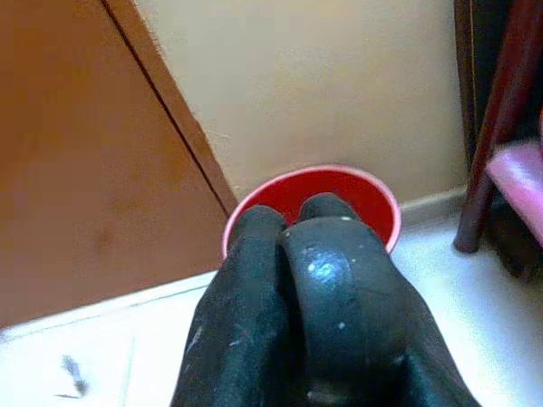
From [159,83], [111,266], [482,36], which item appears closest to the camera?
[482,36]

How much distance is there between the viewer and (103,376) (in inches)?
33.84

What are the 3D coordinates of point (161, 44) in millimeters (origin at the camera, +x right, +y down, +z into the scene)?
(-158, -230, 530)

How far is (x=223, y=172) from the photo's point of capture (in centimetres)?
72.0

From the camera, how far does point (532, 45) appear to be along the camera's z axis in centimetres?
43.5

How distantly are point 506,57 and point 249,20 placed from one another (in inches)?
13.43

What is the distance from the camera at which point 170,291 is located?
37.76 inches

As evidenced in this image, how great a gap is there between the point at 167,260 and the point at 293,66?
0.57 metres

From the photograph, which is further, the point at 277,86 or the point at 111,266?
the point at 111,266

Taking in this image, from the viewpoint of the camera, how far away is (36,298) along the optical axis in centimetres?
95.4

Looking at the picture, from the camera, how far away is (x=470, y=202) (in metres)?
0.68

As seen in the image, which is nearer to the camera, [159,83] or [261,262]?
[261,262]

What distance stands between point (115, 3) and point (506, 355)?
85.6 centimetres

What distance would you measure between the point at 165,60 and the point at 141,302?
2.145ft

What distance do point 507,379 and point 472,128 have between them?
0.45m

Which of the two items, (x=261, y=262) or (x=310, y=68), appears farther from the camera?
(x=310, y=68)

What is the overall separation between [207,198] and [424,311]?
2.360 ft

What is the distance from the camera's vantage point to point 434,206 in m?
0.83

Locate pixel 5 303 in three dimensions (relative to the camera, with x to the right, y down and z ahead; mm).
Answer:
(-680, 255, 949)

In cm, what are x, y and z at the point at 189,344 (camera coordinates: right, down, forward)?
(-1.3, 2.3, 6.0)

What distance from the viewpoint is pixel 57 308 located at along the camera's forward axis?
3.282ft

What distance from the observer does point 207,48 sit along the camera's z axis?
0.54 meters

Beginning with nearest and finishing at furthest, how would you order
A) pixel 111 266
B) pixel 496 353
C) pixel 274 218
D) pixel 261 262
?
pixel 261 262 → pixel 274 218 → pixel 496 353 → pixel 111 266
